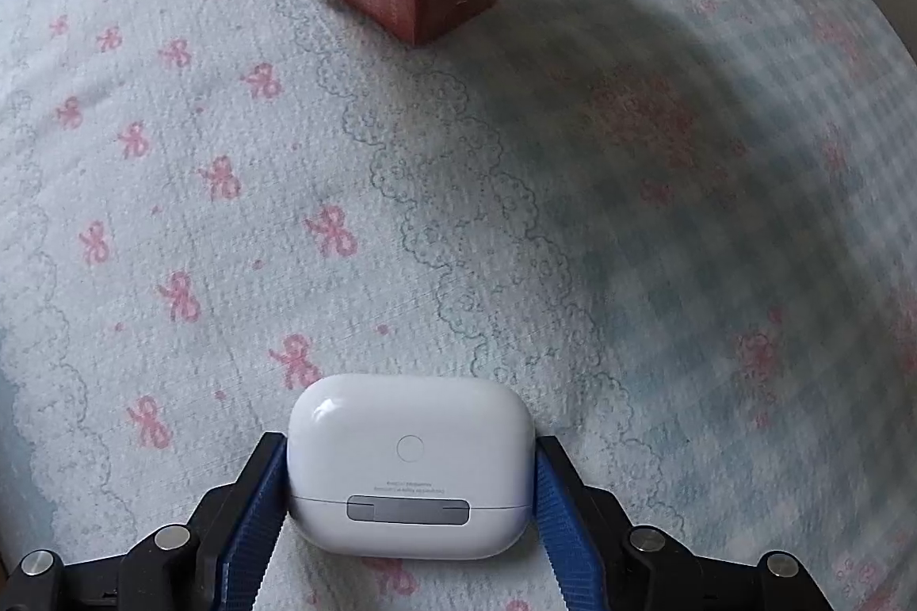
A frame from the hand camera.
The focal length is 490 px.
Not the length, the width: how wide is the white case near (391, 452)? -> To fit around the white case near (391, 452), the fingers should spread 54mm.
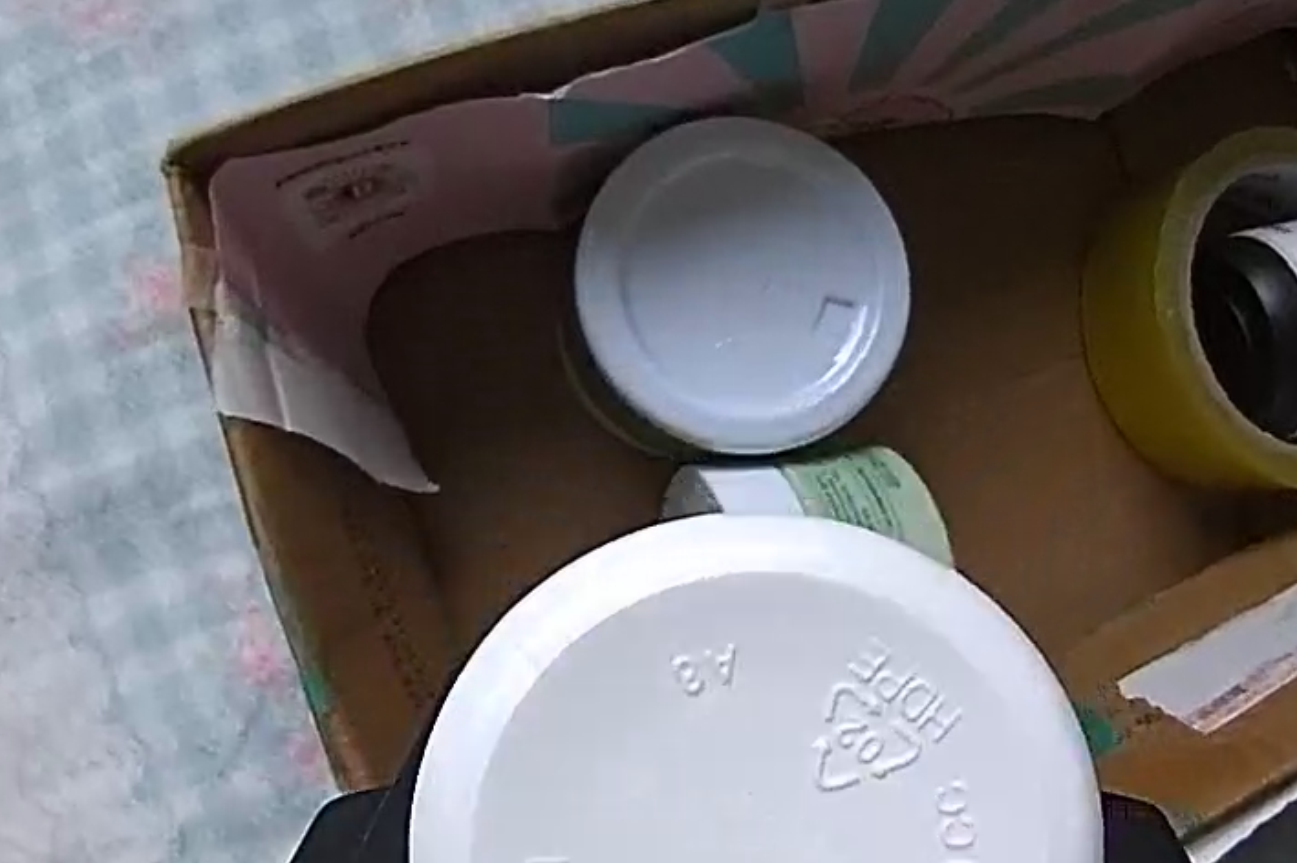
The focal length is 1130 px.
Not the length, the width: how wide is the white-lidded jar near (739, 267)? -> To fit around the white-lidded jar near (739, 267), the fingers should spread 67mm.
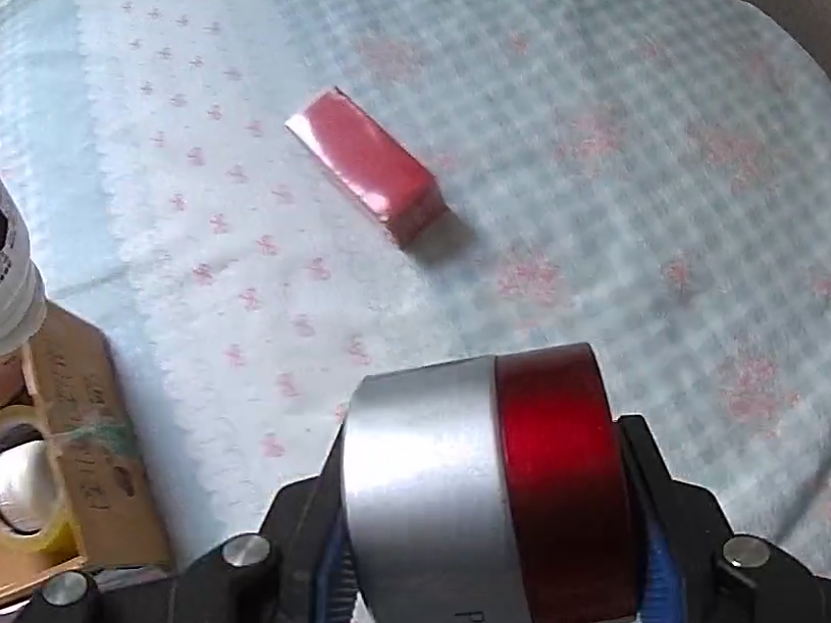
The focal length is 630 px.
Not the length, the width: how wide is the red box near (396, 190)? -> To fit around the red box near (396, 190), the fingers should spread 41mm.
